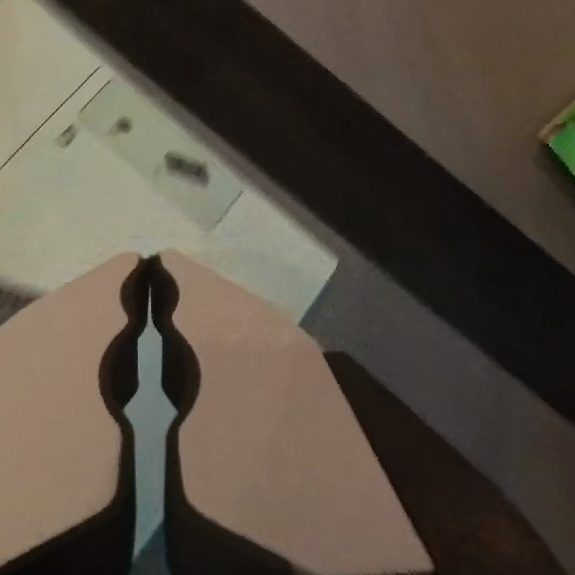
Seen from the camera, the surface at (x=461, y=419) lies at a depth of 8.4 inches.
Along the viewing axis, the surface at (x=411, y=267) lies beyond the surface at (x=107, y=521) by 6.0 inches.
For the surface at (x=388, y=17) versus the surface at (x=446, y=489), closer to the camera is the surface at (x=446, y=489).
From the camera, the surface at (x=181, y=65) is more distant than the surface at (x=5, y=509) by 5.2 inches.
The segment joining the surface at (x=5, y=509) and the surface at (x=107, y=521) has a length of 0.5 inches.
